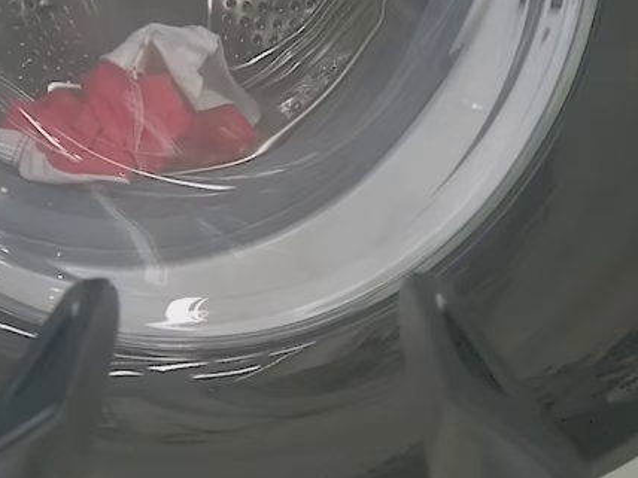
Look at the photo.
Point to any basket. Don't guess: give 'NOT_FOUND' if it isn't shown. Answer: NOT_FOUND
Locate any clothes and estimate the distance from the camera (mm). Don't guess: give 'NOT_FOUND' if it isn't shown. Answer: x=136, y=121, 404mm
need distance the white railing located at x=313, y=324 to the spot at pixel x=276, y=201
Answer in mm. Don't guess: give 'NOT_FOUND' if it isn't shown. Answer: NOT_FOUND
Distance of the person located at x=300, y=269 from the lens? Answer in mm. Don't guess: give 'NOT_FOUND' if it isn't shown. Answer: NOT_FOUND
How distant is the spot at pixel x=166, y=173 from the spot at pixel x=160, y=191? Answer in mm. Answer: 11mm
